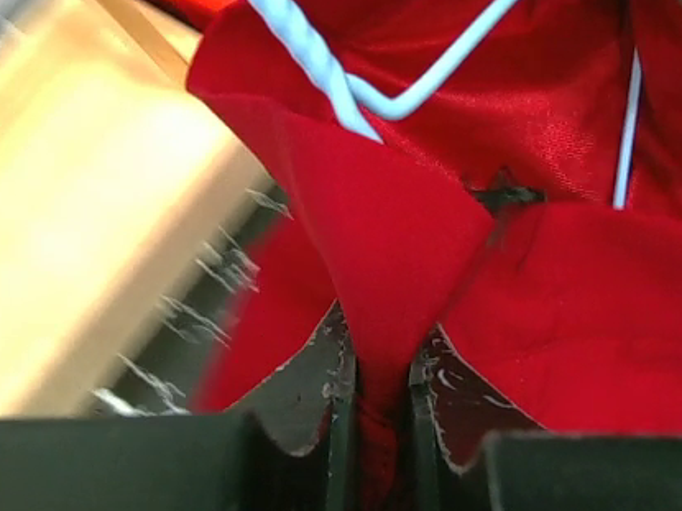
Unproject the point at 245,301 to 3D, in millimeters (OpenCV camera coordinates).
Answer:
(-59, 29, 411)

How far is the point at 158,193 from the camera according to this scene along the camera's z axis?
18.42 inches

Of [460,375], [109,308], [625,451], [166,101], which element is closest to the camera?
[625,451]

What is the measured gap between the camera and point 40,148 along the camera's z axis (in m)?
0.52

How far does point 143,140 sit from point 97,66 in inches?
3.73

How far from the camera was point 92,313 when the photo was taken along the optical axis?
39.9 cm

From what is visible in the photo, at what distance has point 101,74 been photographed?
0.53 meters

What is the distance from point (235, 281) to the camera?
42.7 centimetres

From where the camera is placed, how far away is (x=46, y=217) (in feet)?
1.62

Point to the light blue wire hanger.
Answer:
(281, 10)

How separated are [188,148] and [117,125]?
0.234ft

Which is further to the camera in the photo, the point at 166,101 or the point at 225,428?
the point at 166,101

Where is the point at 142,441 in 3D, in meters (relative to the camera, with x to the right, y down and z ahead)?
(-0.011, 0.010, 0.037)

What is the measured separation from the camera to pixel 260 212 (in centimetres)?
44.0

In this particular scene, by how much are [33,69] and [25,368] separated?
258 mm

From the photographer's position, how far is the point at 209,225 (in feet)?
1.42

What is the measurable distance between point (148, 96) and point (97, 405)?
232 mm

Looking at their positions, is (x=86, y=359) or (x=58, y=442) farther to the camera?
(x=86, y=359)
